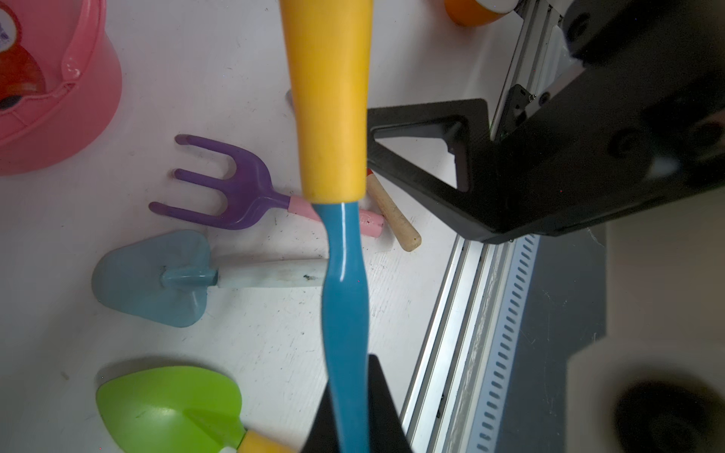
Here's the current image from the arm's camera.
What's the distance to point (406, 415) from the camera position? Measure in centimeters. Approx. 27.1 centimeters.
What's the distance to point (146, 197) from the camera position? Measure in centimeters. Approx. 22.7 centimeters.
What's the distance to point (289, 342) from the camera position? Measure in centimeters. Approx. 24.6 centimeters.
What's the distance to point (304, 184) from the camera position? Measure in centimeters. Approx. 6.5 centimeters.
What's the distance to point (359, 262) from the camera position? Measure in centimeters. Approx. 6.7 centimeters.
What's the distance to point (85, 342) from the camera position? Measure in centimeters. Approx. 19.9 centimeters.
